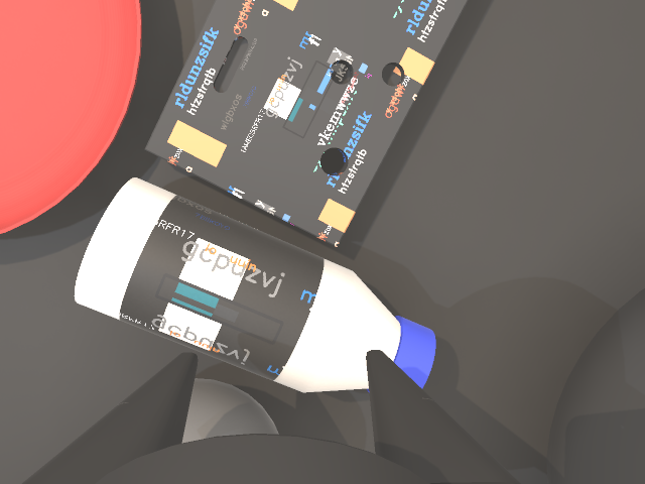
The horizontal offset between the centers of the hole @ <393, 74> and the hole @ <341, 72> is 0.02 m.
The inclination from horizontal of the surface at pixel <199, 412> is 64°.
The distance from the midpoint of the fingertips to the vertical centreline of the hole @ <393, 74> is 0.09 m.
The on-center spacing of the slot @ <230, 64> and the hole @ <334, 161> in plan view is 0.05 m.
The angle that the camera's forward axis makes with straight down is 11°.
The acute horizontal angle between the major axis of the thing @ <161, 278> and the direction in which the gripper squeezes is 25°.
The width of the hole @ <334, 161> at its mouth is 0.01 m.
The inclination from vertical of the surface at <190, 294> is 90°.
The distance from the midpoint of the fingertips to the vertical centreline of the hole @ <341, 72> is 0.09 m.
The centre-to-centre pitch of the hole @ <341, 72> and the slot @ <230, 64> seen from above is 0.04 m.
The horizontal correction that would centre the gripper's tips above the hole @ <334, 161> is 0.06 m.
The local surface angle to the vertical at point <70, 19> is 90°.
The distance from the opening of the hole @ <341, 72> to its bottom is 0.01 m.
